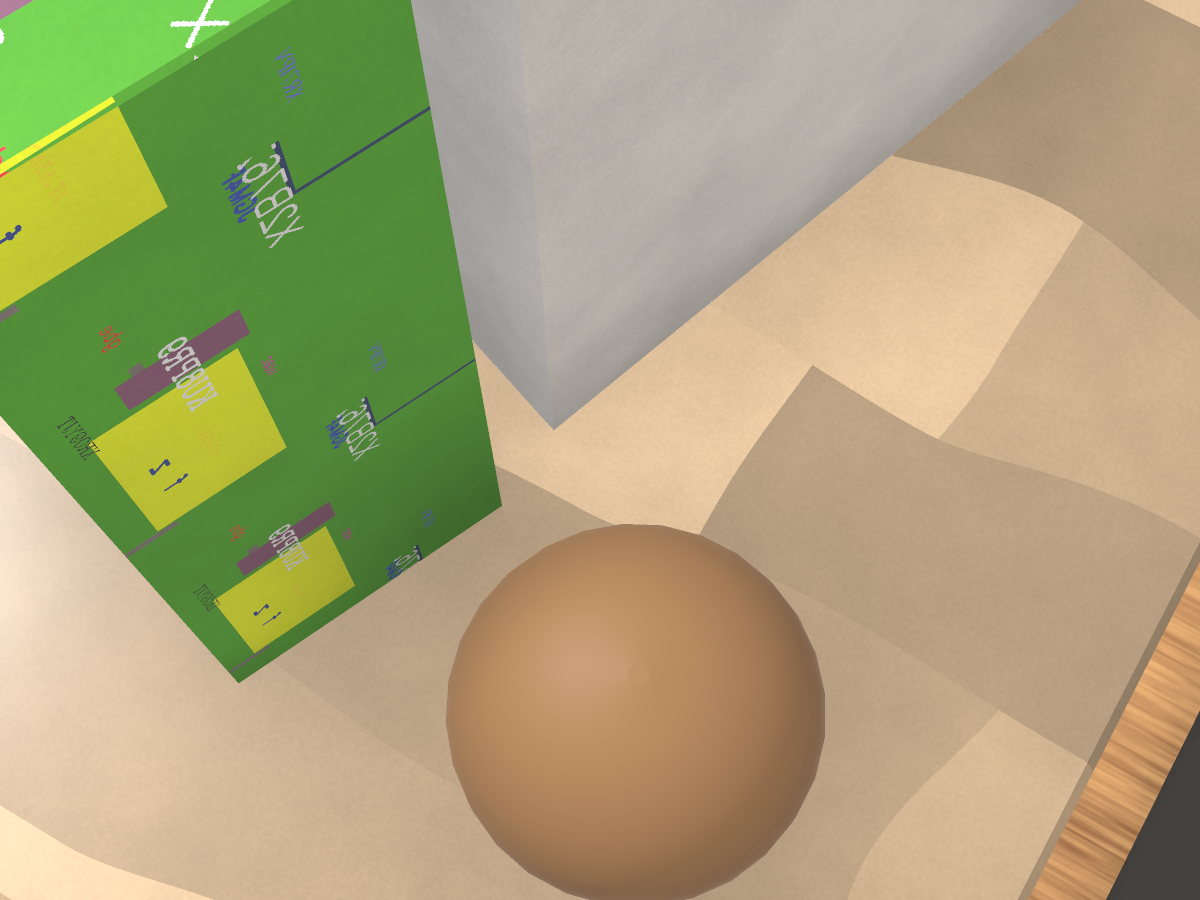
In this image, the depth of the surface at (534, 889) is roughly 37.8 cm.
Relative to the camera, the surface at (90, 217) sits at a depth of 21.3 cm.
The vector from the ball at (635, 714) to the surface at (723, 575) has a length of 3.1 cm.
